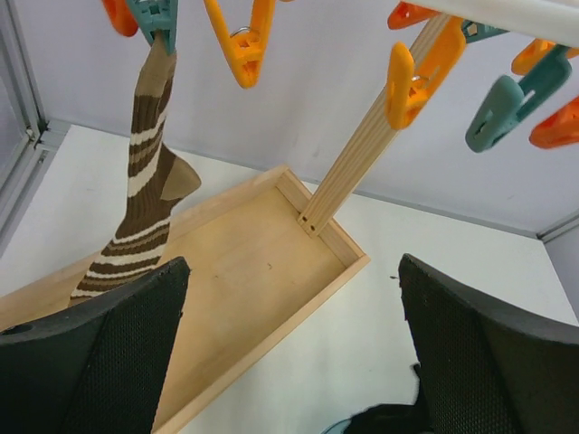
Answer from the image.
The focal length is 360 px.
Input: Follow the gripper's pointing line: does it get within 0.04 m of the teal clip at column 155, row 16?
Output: No.
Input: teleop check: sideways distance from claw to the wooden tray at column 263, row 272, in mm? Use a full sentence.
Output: In the left-right direction, the wooden tray at column 263, row 272 is displaced from the claw by 48 mm left.
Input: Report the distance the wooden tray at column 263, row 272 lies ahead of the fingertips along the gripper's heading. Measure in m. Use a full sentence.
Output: Only counting the approach direction, the wooden tray at column 263, row 272 is forward of the fingertip plane by 0.218 m.
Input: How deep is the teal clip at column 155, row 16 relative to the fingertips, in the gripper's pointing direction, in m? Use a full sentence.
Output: Only counting the approach direction, the teal clip at column 155, row 16 is forward of the fingertip plane by 0.104 m.
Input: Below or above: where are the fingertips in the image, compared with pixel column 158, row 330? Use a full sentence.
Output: In the image, the fingertips are above pixel column 158, row 330.
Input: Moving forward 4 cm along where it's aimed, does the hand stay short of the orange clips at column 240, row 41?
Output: Yes.
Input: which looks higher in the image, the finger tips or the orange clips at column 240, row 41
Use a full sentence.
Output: In the image, the orange clips at column 240, row 41 appears higher than the finger tips.
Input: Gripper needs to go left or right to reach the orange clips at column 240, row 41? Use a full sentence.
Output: In this image, the orange clips at column 240, row 41 sits on the gripper's left.
